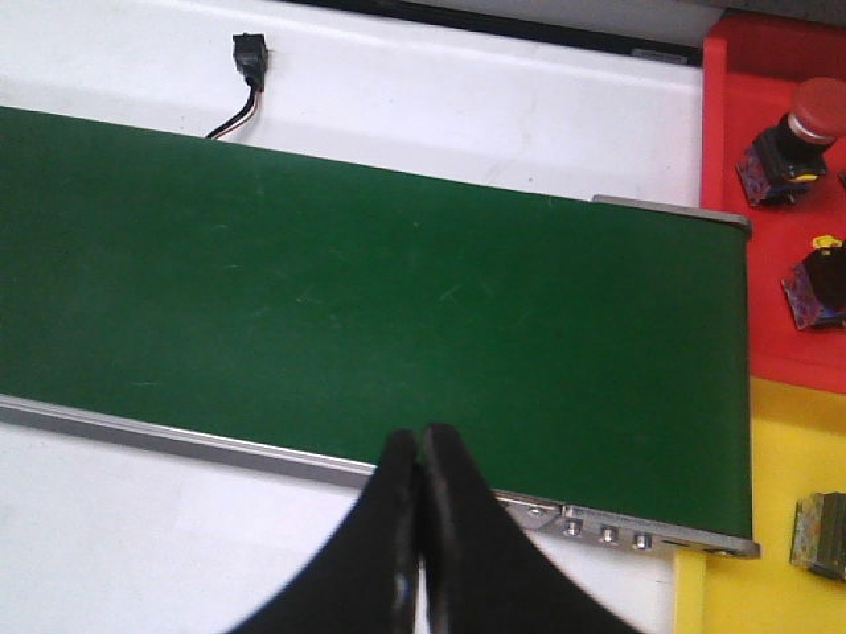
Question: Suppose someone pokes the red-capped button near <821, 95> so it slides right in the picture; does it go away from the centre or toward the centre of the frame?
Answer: Away from the centre.

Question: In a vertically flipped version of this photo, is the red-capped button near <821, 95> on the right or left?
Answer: Right.

